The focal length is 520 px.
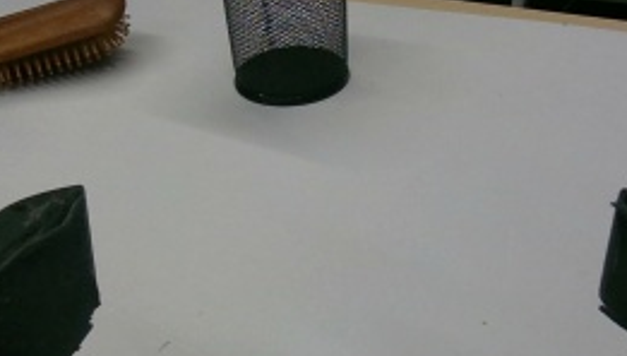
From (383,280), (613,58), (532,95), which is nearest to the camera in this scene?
(383,280)

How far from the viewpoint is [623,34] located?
0.403 m

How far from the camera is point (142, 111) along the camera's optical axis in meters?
0.353

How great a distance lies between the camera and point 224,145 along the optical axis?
1.033 ft

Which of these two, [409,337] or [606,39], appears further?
[606,39]

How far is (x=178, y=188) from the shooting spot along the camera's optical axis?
0.928 ft

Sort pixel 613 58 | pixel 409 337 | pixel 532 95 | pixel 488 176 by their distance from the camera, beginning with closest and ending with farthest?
pixel 409 337 < pixel 488 176 < pixel 532 95 < pixel 613 58

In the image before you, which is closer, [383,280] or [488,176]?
[383,280]

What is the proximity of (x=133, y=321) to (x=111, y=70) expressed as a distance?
257 mm

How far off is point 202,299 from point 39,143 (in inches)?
7.16

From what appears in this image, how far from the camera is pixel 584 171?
0.901 ft

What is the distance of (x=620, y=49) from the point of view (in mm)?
384

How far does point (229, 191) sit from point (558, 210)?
0.165 meters

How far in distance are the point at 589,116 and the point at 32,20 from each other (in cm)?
39.0

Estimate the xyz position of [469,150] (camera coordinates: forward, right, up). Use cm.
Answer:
(29.6, 8.8, 1.6)

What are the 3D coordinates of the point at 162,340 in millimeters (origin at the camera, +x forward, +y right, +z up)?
(206, -60, -64)

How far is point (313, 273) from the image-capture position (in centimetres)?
23.0

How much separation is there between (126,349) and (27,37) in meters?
0.270

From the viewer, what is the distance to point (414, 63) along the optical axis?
386 millimetres

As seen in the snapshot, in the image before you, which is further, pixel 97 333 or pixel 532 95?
pixel 532 95

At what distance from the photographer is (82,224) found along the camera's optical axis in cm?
7.9

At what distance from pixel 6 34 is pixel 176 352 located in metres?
0.297

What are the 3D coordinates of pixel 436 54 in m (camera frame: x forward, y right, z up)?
(0.398, 0.093, 0.094)
